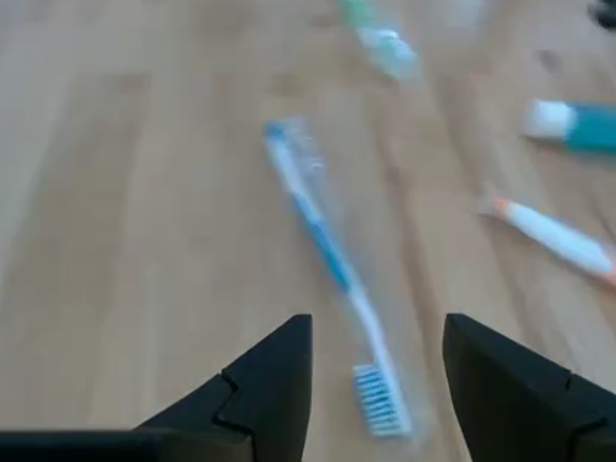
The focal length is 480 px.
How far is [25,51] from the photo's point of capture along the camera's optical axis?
0.32 m

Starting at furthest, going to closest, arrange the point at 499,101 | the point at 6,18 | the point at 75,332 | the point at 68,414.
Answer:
the point at 6,18
the point at 499,101
the point at 75,332
the point at 68,414

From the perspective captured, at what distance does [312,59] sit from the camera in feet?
1.10

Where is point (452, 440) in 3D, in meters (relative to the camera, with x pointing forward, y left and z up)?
(0.183, -0.058, -0.084)

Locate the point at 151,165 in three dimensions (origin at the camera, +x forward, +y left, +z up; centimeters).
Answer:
(26.6, 8.6, 3.6)

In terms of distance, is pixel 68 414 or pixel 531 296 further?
pixel 531 296

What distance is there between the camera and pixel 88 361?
0.647 ft

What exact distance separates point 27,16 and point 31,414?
0.954ft

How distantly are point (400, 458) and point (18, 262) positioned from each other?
19.1cm

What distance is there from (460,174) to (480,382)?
0.683 feet

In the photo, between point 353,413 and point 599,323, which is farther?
point 599,323

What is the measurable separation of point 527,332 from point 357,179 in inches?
4.70

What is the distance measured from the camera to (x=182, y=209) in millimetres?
248

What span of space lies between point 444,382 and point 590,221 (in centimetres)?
13.6

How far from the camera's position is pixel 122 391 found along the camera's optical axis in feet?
0.62

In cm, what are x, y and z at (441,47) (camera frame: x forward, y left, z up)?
(35.5, -10.0, 13.8)

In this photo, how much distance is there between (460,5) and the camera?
0.40 m

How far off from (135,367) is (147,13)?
0.899 feet

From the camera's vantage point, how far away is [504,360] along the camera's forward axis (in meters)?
0.08

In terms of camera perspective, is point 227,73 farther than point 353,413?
Yes

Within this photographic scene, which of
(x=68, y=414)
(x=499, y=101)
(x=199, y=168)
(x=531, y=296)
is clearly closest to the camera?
(x=68, y=414)

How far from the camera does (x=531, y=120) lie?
0.31 metres

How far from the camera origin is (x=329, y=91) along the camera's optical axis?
0.32 metres
